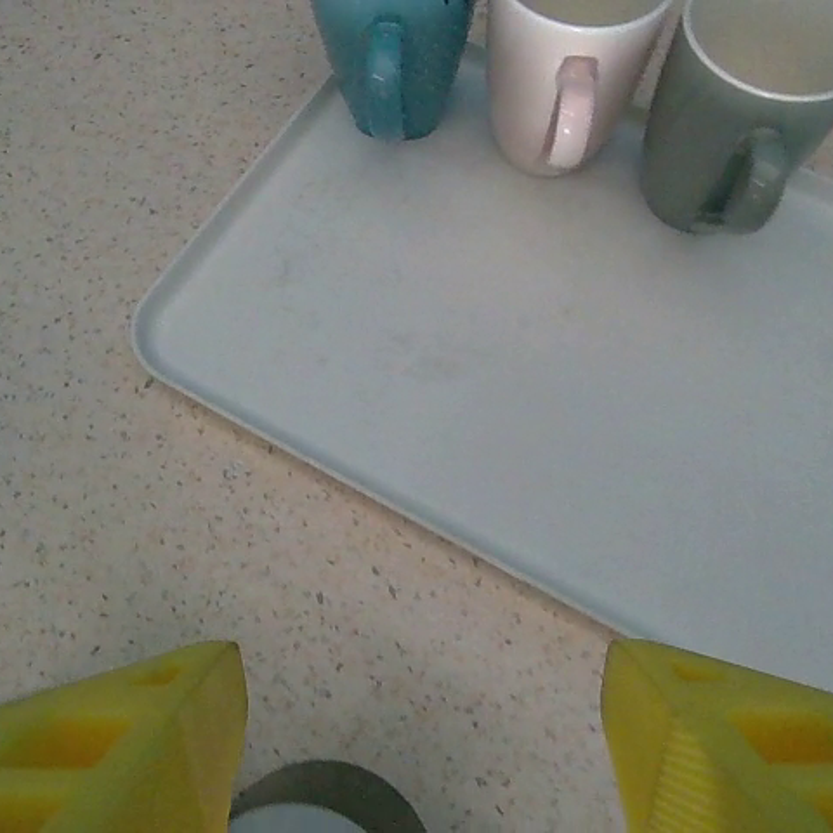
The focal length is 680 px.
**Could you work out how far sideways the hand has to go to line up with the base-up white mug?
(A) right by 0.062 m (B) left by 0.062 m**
A

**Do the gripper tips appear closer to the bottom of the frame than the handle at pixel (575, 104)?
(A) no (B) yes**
B

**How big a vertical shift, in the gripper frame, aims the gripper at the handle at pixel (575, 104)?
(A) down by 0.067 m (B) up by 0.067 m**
B

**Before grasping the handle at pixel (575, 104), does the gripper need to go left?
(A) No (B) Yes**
A

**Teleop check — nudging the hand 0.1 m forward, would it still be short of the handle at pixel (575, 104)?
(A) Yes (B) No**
A

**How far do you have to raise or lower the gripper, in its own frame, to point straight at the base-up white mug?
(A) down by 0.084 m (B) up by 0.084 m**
B

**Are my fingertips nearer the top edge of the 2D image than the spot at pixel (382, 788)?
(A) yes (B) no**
A

